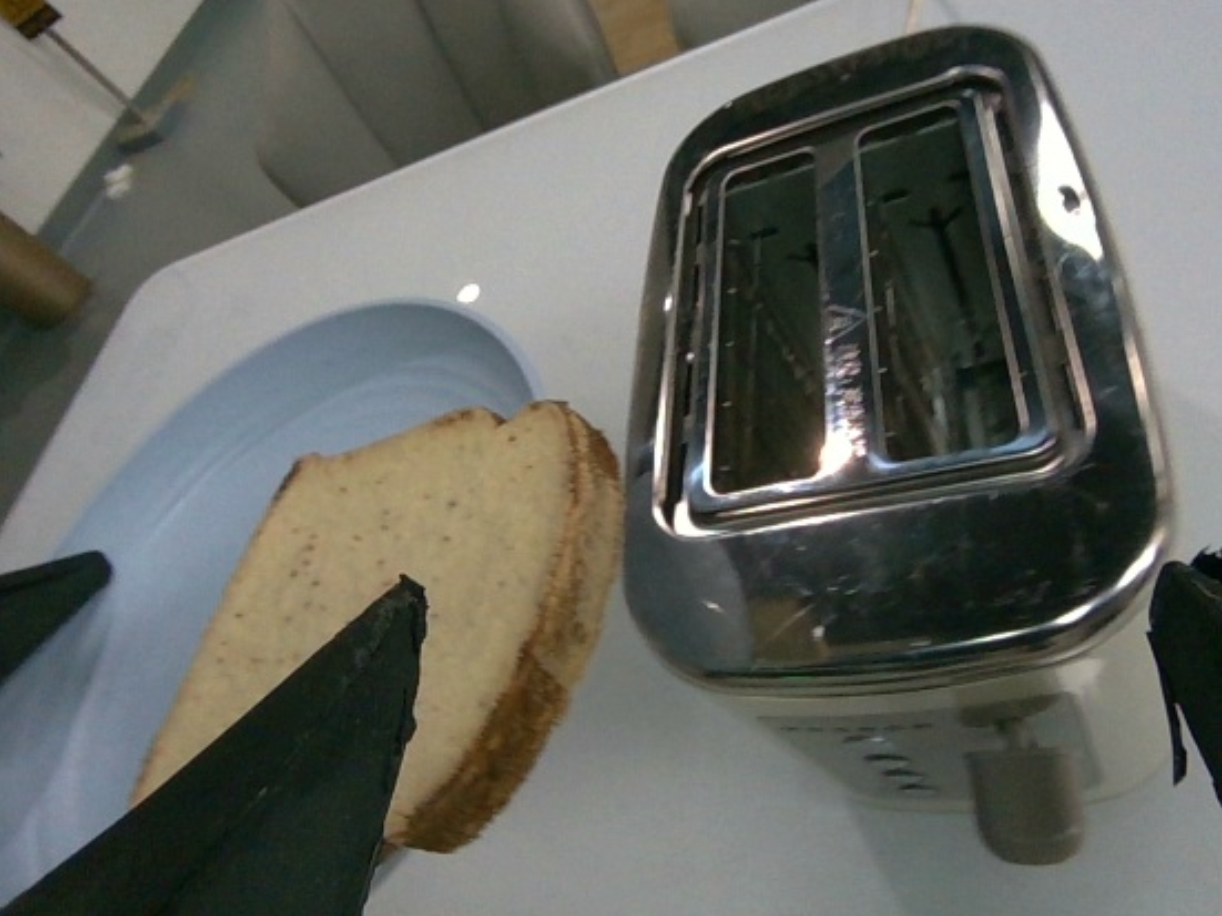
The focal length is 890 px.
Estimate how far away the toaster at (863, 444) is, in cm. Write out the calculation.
Real size ~ 15.0 cm
Edges: (628, 444), (1163, 444)
Size in the image = 1163 - 628 = 535 px
Depth = focal length * real size / size in the image = 890 * 15.0 / 535 = 25.0 cm
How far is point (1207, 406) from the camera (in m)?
0.404
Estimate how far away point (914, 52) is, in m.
0.334
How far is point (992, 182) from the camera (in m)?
0.283
